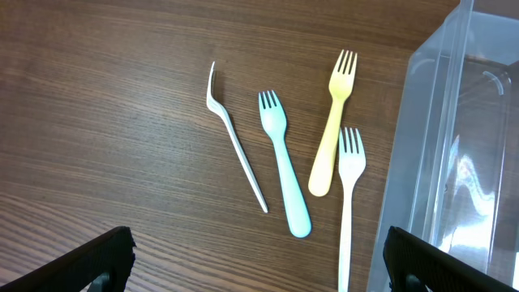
The distance from the fingertips to the yellow fork at (x=343, y=75) is twenty-four centimetres.
The distance from the fingertips to the thin white fork at (x=352, y=156) is twenty centimetres.
The distance from the fingertips to the blue fork at (x=271, y=109) is twenty centimetres.
The distance from the fingertips to the container at (x=451, y=195) is twenty-six centimetres.
